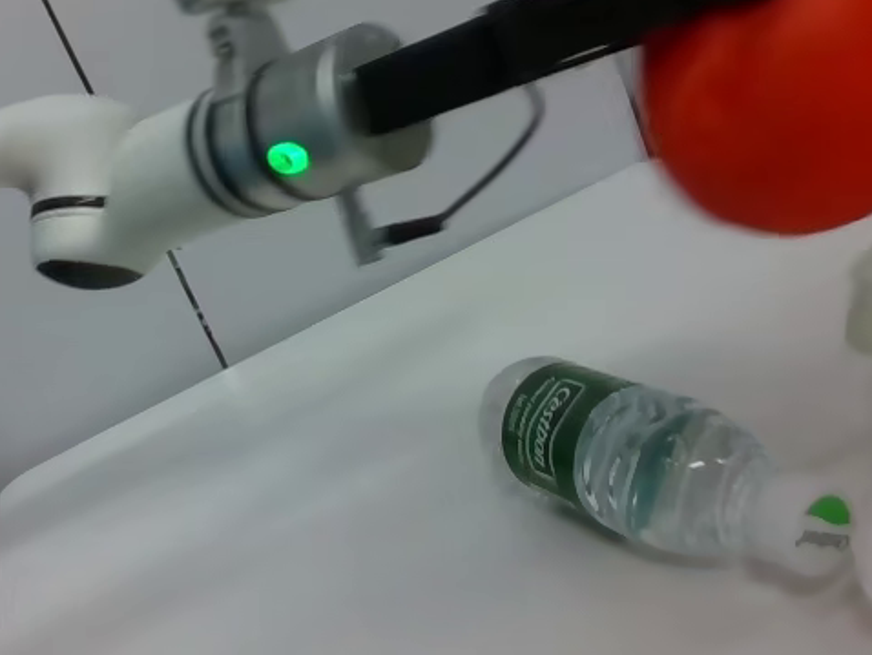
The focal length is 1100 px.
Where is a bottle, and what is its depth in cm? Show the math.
Pixel: (637, 457)
Edge pixels: (641, 542), (694, 400)
Size in the image = sqrt((694 - 641)^2 + (542 - 400)^2) = 152 px
Actual size: about 5.7 cm
Depth = focal length * actual size / size in the image = 1100 * 5.7 / 152 = 41.2 cm
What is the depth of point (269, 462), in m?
0.668
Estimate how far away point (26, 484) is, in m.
0.814
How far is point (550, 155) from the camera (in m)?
0.920
